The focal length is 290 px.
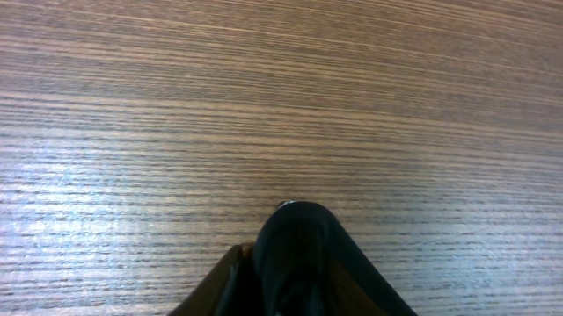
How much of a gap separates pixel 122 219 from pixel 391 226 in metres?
0.10

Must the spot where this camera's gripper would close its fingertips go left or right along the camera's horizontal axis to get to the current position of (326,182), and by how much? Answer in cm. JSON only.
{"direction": "right", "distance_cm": 1.9}

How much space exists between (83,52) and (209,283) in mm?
104

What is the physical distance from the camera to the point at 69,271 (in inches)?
3.75

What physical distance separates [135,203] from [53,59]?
6.5cm

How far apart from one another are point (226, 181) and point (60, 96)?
7.0 cm

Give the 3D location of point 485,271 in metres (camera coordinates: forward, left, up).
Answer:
(0.122, -0.088, -0.049)

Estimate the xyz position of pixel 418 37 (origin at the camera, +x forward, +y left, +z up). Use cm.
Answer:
(14.3, -6.8, 6.1)

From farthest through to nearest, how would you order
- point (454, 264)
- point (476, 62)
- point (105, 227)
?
point (476, 62)
point (454, 264)
point (105, 227)

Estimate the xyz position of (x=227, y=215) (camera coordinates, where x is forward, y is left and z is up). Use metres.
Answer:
(0.108, 0.021, -0.021)

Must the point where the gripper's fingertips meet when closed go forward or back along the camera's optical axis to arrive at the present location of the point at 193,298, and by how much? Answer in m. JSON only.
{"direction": "back", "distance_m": 0.034}

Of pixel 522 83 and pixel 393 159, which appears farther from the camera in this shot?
pixel 522 83

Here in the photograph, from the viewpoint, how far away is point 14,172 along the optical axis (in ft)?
0.32

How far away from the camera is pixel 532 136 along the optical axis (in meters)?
0.14

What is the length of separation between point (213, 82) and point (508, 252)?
149 mm

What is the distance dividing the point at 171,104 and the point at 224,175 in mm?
36

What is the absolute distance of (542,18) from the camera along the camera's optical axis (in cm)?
16.1

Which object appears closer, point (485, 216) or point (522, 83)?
point (485, 216)

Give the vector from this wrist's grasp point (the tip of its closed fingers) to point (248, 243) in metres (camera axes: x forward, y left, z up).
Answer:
(0.012, 0.012, 0.002)

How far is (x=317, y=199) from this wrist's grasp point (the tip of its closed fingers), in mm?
30

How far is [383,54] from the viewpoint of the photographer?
13.7 centimetres

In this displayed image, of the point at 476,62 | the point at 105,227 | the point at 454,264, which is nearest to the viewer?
the point at 105,227

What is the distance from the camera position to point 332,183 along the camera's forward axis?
0.12 meters

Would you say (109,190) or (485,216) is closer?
(109,190)

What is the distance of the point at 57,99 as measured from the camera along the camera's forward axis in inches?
4.18

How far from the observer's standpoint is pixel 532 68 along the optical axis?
5.98 inches

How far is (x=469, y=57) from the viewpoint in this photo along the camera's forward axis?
146mm
